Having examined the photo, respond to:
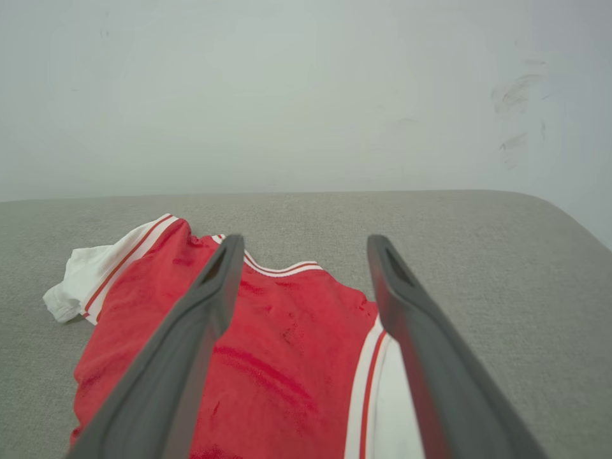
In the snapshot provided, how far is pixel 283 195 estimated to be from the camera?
1.698 ft

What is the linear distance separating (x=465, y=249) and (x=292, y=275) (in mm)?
205

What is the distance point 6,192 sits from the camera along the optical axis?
0.731m

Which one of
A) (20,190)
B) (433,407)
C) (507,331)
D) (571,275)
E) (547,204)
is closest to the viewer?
(433,407)

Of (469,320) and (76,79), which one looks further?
(76,79)

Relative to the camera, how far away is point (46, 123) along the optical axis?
631mm

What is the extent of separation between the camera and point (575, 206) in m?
0.678

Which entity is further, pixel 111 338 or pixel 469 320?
pixel 469 320

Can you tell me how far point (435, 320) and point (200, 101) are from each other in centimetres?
63.1

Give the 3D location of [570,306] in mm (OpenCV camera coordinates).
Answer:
(250, 73, 288)

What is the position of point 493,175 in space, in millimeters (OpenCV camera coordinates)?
(392, -113, 648)

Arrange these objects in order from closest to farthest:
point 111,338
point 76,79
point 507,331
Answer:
point 111,338, point 507,331, point 76,79

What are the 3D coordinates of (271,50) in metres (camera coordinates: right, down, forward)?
(-0.062, -0.317, 0.542)

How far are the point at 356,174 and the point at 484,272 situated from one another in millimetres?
380

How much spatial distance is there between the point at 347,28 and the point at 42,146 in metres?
0.685

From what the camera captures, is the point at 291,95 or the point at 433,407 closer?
the point at 433,407

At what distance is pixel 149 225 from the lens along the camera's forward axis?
363 mm

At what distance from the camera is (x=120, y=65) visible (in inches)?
22.29

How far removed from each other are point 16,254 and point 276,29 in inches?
20.29

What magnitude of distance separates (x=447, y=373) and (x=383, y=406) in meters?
0.169

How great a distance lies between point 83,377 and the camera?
0.199 m

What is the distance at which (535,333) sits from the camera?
266 millimetres

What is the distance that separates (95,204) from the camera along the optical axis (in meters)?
0.514
